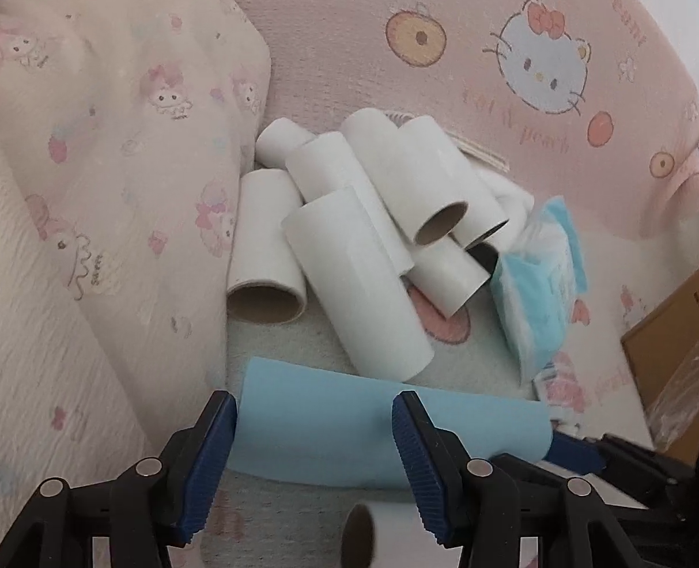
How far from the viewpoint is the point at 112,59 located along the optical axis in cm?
13.2

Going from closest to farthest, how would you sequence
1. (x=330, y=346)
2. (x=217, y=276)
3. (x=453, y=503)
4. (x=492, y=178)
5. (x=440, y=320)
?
(x=453, y=503)
(x=217, y=276)
(x=330, y=346)
(x=440, y=320)
(x=492, y=178)

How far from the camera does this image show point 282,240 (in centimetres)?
18.5

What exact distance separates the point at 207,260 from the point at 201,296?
0.067 ft

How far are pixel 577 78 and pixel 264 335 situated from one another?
1.721 feet

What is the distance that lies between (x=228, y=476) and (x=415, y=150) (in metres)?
0.222

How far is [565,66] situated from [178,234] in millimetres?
509

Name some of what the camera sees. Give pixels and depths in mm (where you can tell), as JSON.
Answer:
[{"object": "smooth pale-blue paper-wrapped roll", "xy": [328, 427], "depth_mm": 121}, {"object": "textured pink cartoon-printed bedsheet", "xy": [328, 11], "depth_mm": 273}, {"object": "soft pink quilt", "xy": [10, 213]}]

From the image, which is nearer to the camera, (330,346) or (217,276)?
(217,276)

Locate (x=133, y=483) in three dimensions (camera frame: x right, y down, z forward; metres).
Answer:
(-0.048, 0.045, 0.060)

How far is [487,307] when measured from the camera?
279 mm

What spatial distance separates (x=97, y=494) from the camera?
0.188 ft

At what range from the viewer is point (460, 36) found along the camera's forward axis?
30.9cm

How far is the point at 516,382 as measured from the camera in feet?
0.794

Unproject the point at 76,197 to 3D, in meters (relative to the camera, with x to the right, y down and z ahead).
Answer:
(-0.106, -0.037, 0.106)

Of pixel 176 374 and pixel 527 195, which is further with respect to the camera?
pixel 527 195

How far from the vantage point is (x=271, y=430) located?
114 millimetres

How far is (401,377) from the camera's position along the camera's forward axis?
17.6 cm
